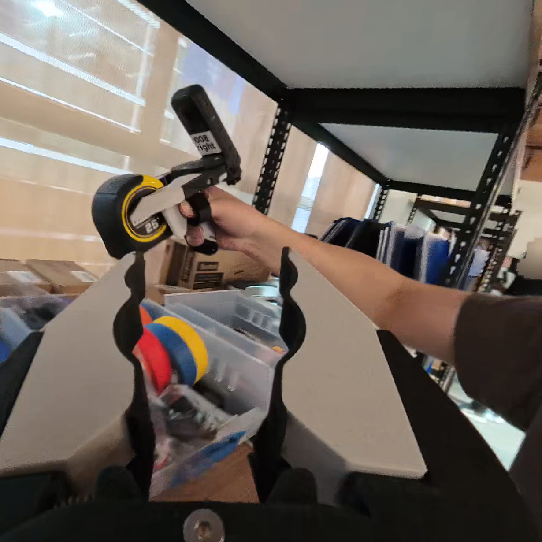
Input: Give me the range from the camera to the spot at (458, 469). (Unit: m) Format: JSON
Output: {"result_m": 0.066}
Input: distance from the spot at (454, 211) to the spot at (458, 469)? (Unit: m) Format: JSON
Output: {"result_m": 2.822}
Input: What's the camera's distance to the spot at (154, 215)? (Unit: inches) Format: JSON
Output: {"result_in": 14.4}
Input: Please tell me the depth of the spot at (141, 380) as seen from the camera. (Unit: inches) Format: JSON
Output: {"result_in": 2.9}
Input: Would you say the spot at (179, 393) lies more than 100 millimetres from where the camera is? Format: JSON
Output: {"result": true}
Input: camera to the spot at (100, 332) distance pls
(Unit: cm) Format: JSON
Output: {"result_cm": 8.5}
